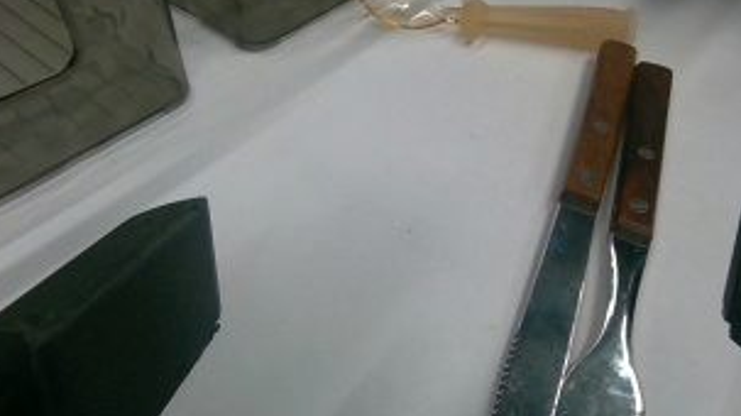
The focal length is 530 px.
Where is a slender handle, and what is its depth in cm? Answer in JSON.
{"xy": [595, 150], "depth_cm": 18.8}
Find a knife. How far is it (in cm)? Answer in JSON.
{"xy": [541, 346], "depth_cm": 14.3}
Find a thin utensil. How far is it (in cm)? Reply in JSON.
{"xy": [578, 28], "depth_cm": 23.9}
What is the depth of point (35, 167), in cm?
16.1
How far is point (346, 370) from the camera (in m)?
0.138
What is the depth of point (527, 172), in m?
0.193
